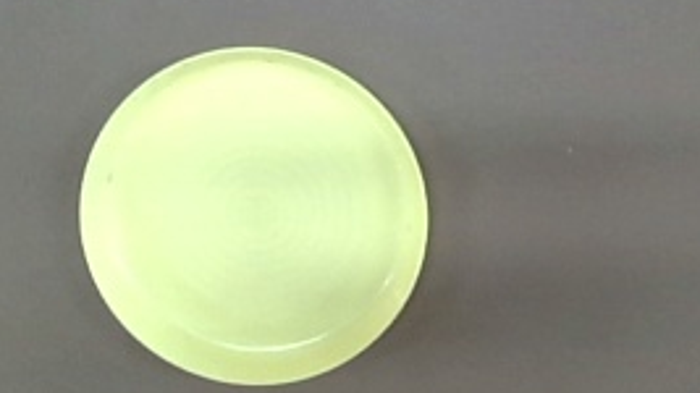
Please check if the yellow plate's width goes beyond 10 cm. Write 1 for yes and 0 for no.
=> 1
